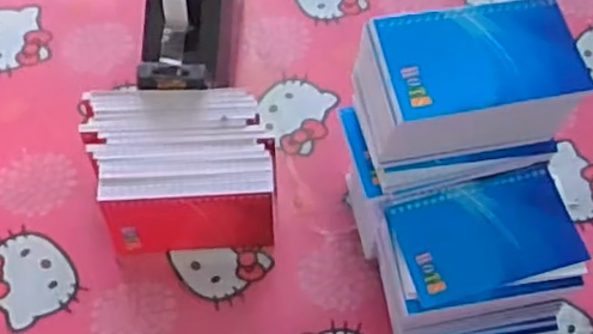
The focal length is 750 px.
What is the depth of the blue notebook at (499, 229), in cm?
54.3
